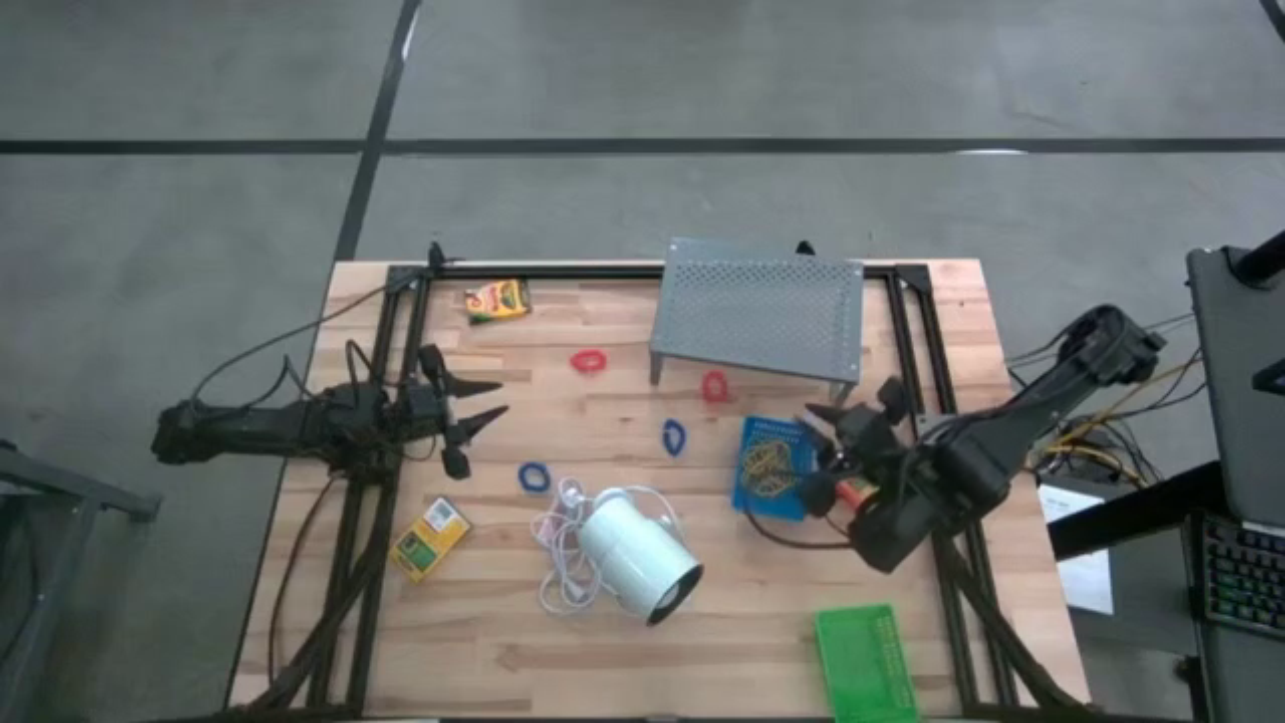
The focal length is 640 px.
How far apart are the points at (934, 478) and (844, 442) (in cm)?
10.2
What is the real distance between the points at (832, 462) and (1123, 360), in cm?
30.6
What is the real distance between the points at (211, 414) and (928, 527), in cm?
90.4
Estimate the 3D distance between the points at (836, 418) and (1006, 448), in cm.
19.6
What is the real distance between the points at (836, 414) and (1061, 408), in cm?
23.1
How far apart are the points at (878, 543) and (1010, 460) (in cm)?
14.9
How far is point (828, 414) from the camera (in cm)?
78.1
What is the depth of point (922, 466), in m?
0.692
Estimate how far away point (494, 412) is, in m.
0.892
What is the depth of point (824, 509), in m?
0.745
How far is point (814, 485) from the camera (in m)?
0.722
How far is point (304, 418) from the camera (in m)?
0.848
